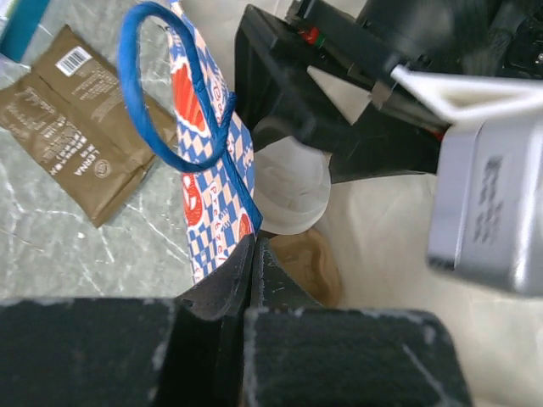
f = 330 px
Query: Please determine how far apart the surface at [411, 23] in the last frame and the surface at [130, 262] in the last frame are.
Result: Roughly 47.2 centimetres.
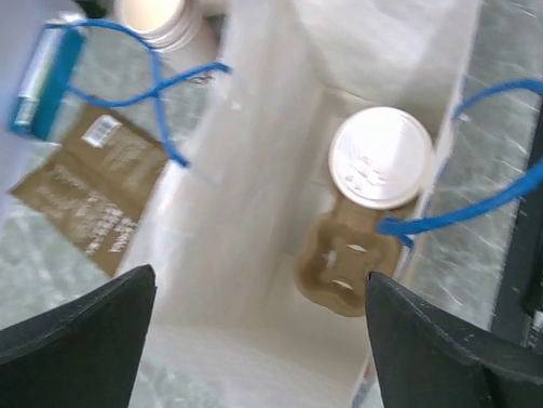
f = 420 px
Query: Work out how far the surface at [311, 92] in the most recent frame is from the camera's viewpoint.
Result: It's about 45.4 centimetres away.
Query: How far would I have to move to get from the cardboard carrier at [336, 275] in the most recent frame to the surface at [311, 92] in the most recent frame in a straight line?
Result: It's about 20.7 centimetres.
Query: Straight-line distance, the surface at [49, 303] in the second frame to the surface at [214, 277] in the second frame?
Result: That's roughly 37.9 centimetres.
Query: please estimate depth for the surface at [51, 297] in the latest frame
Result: Estimated at 60.6 centimetres.
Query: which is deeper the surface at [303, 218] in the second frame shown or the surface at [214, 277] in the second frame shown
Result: Probably the surface at [303, 218] in the second frame shown.
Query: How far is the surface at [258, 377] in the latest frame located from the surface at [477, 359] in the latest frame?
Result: They're about 19.1 centimetres apart.
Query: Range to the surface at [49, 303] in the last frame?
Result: I'd say 60.5 centimetres.
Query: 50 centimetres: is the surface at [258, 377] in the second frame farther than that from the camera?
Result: Nope
